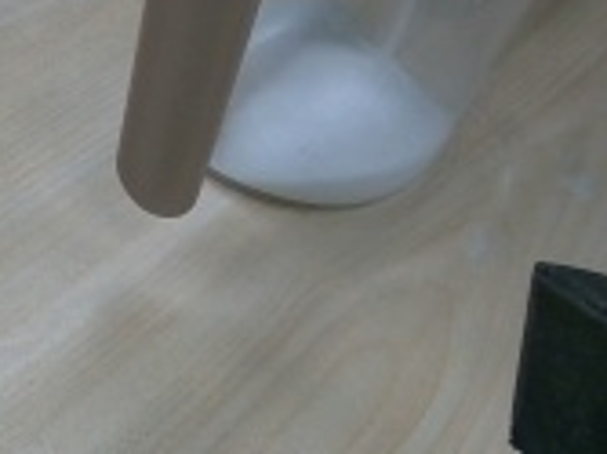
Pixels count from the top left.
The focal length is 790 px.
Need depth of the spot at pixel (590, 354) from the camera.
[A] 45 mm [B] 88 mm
[B] 88 mm
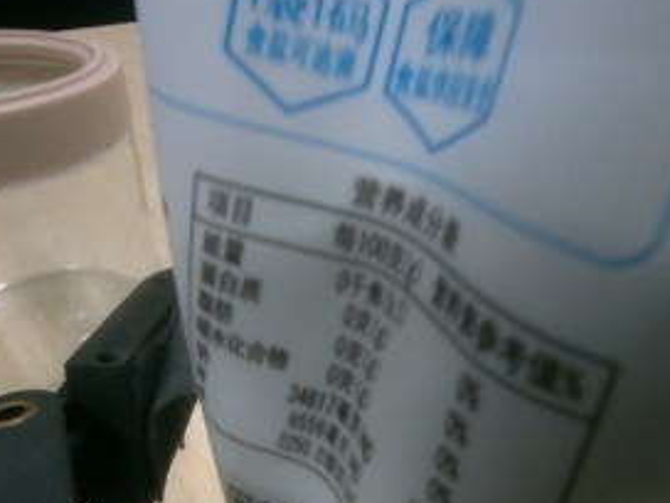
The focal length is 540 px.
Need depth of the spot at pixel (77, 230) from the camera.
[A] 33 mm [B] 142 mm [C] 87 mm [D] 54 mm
[B] 142 mm
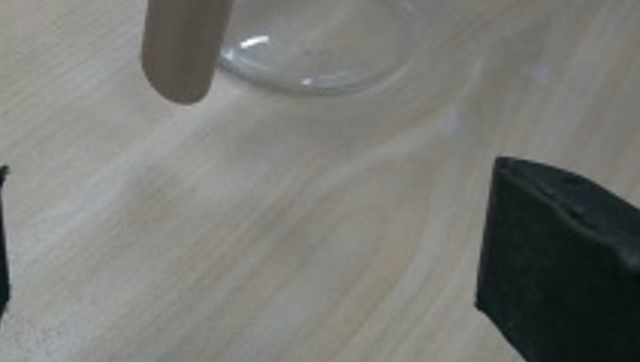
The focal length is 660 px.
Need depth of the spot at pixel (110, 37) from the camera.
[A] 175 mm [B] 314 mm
[A] 175 mm
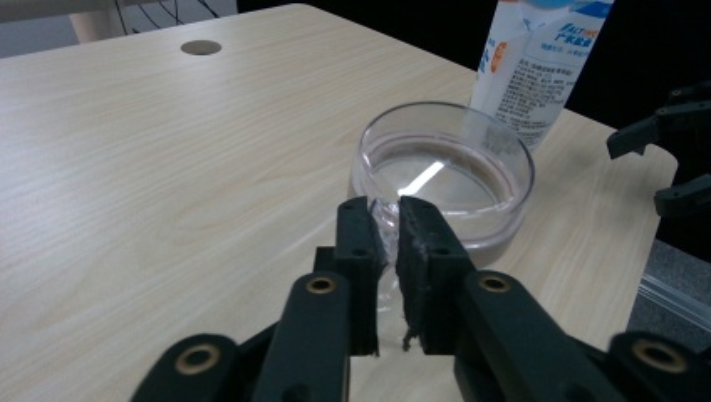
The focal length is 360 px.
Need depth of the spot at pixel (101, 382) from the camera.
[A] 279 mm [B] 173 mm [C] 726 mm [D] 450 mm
[B] 173 mm
